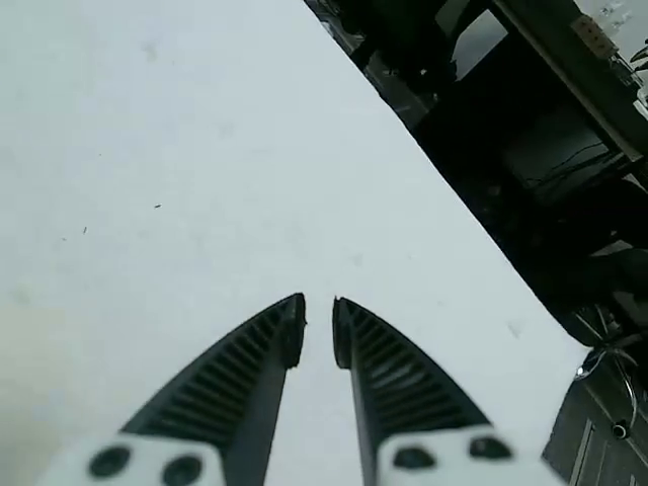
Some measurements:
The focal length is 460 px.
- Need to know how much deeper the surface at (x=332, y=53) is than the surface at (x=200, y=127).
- 0.141 meters
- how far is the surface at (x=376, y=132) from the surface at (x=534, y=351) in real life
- 0.216 meters
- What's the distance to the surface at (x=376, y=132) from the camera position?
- 0.385 meters
